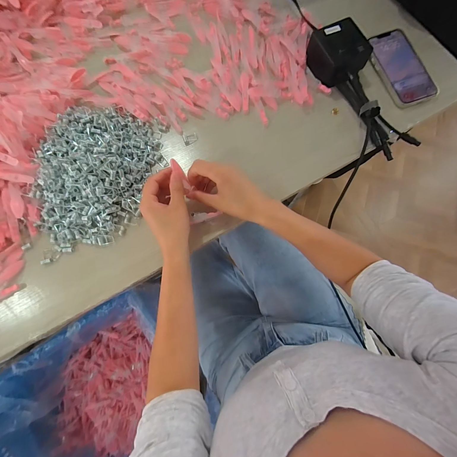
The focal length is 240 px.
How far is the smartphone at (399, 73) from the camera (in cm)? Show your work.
Edge pixels: (380, 34), (420, 102)
Real size across the view ≈ 13.6 cm
Apparent size = √((420 − 380)² + (102 − 34)²) = 79 px
Distance from the camera = focal length × real size / apparent size = 240 × 13.6 / 79 = 41.3 cm
